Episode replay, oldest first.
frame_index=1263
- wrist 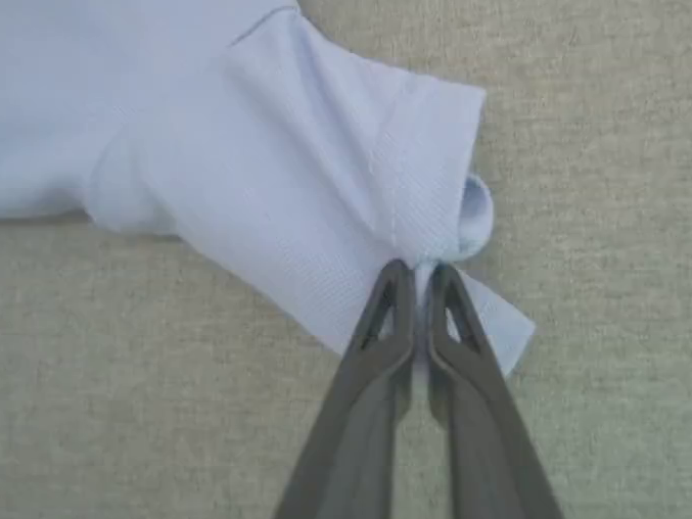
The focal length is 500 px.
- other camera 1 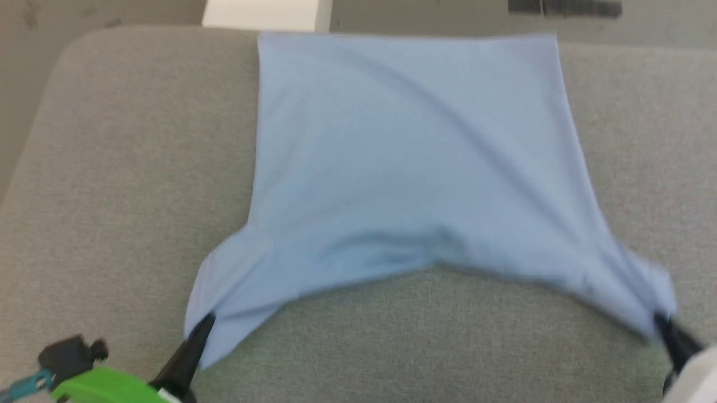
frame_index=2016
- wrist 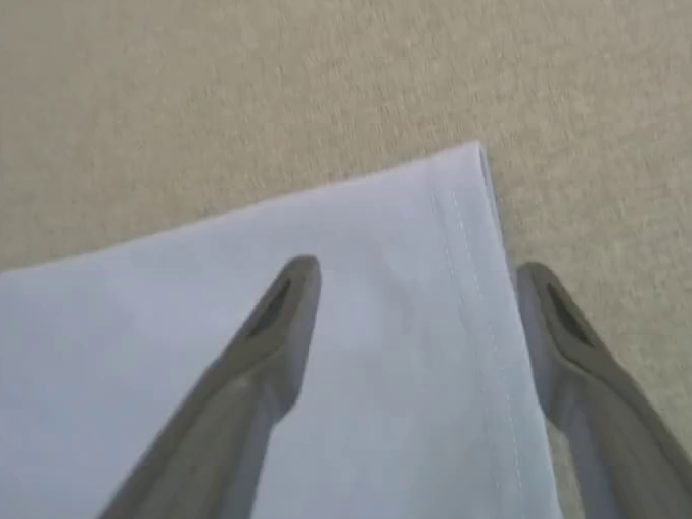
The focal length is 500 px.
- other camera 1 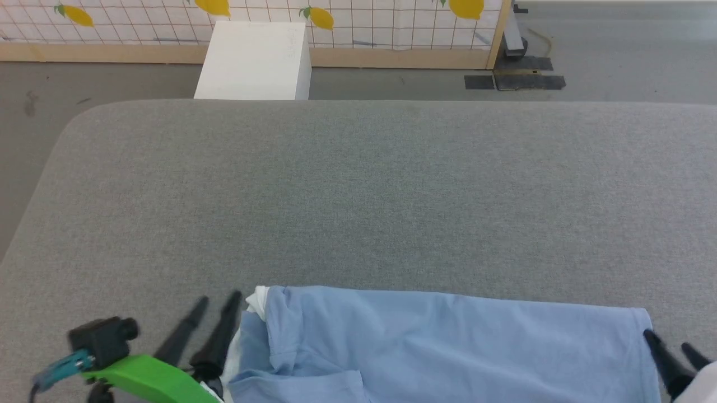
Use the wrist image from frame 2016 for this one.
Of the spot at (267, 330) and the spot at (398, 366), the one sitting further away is the spot at (398, 366).
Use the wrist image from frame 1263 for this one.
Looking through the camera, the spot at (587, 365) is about 12.3 centimeters away.
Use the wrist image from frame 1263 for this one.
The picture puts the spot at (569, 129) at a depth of 13.4 centimeters.
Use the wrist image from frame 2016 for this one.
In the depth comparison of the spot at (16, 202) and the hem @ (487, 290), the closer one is the hem @ (487, 290).
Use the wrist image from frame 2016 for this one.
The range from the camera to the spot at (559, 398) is 7.8 centimeters.
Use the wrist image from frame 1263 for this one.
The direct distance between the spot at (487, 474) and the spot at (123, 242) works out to 14.2 centimeters.
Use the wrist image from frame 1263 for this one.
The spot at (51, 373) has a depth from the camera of 16.9 centimeters.
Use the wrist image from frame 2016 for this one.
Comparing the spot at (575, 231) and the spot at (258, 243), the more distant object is the spot at (258, 243).
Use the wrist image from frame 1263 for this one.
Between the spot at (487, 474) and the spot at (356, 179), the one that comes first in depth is the spot at (487, 474).
